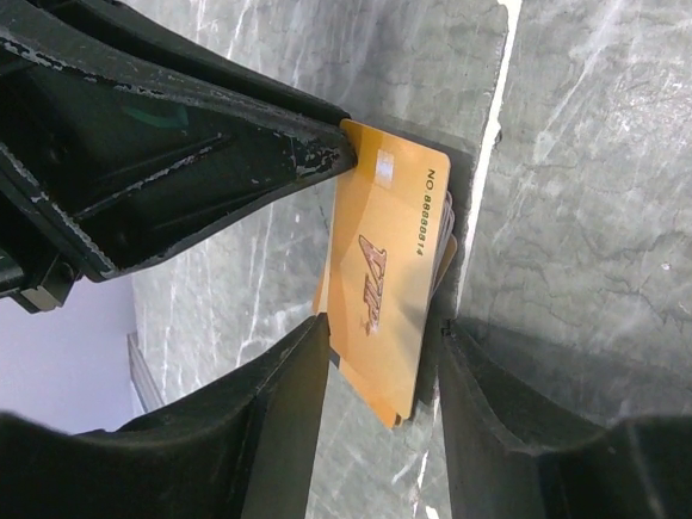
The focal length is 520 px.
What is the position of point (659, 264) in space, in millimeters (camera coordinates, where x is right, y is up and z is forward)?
(61, -1, 94)

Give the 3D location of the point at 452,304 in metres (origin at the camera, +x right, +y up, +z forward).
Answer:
(0.031, -0.013, 0.148)

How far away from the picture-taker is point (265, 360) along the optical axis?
0.353 ft

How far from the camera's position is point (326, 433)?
236 mm

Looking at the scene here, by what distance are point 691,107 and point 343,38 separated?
0.396 ft

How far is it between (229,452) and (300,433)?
0.045 meters

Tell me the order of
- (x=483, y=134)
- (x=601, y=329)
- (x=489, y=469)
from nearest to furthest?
(x=489, y=469), (x=601, y=329), (x=483, y=134)

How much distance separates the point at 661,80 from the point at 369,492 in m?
0.182

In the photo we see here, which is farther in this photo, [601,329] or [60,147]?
[60,147]

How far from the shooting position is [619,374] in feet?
0.344

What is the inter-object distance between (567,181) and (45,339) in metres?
0.682

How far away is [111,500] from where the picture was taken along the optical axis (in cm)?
4.8

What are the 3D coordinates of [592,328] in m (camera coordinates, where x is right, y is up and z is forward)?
(0.055, -0.015, 0.109)

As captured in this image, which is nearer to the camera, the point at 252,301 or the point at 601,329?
the point at 601,329

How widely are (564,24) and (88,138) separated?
0.122 m

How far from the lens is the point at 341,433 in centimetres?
22.3

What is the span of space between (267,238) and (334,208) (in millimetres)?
84

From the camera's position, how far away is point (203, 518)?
0.060 metres

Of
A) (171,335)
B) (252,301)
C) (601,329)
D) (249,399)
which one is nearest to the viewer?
(249,399)

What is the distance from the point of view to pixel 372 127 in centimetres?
16.0

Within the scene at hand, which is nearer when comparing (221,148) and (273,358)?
(273,358)

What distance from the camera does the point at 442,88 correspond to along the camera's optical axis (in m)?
0.139

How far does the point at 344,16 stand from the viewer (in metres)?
0.175
